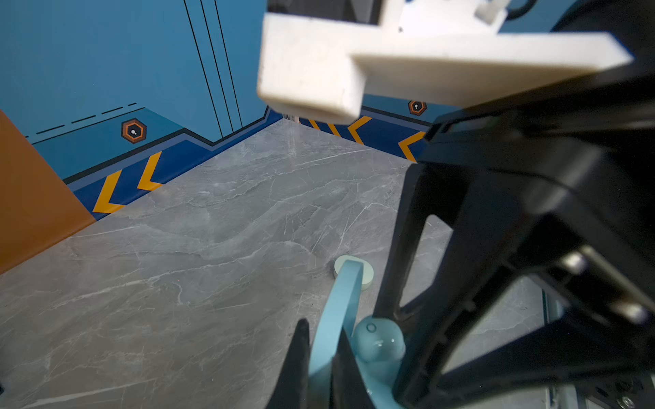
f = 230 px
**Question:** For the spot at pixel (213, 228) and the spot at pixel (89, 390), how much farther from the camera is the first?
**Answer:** Behind the spot at pixel (89, 390), at a greater camera distance, sits the spot at pixel (213, 228), by 16.9 centimeters.

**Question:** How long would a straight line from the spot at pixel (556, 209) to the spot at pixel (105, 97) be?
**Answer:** The straight-line distance between the spot at pixel (556, 209) and the spot at pixel (105, 97) is 59.2 centimeters.

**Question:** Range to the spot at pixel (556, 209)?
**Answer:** Seen from the camera, the spot at pixel (556, 209) lies at a depth of 4.8 centimeters.

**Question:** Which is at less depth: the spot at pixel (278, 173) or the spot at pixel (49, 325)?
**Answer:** When the spot at pixel (278, 173) and the spot at pixel (49, 325) are compared by distance to the camera, the closer is the spot at pixel (49, 325).

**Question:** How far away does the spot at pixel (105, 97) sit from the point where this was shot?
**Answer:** Measured from the camera, the spot at pixel (105, 97) is 41.1 centimeters away.

